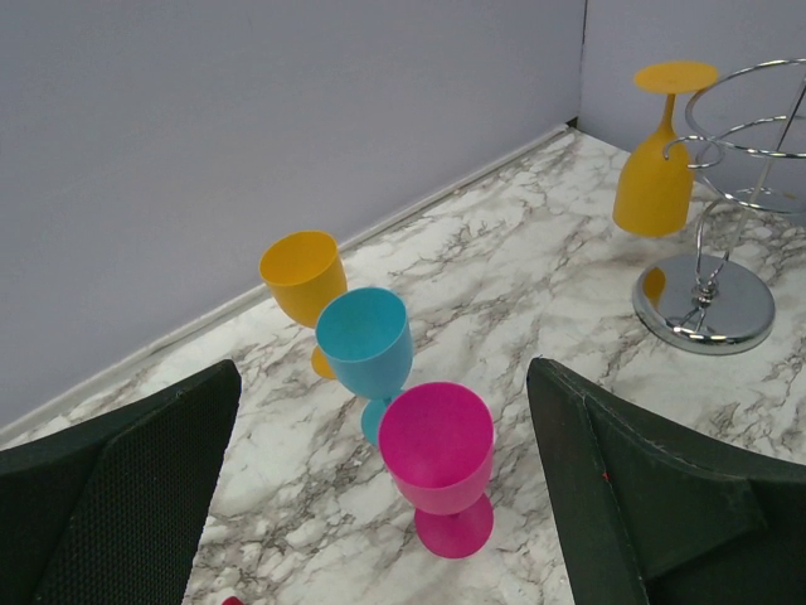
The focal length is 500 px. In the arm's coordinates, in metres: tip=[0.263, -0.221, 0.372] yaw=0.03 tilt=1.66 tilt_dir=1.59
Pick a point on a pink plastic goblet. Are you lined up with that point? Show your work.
Pink plastic goblet: pixel (435, 435)
Going straight down, the gripper lands: below the image
Error right in the image: about -0.007 m
Error up in the image: about 0.120 m
Image right, in the arm's axes = (cos(yaw), sin(yaw)) = (cos(0.03), sin(0.03)) = (1.000, 0.030)
Image up, in the arm's axes = (-sin(yaw), cos(yaw)) = (-0.030, 1.000)
Move = error right * image right + error up * image up = -0.007 * (1.000, 0.030) + 0.120 * (-0.030, 1.000) = (-0.011, 0.120) m
Goal = tip + move = (0.263, -0.221) + (-0.011, 0.120) = (0.252, -0.101) m
Distance to move = sqrt((-0.011)^2 + 0.120^2) = 0.121 m
Lined up (within 0.02 m)? 0.121 >= 0.02, so no
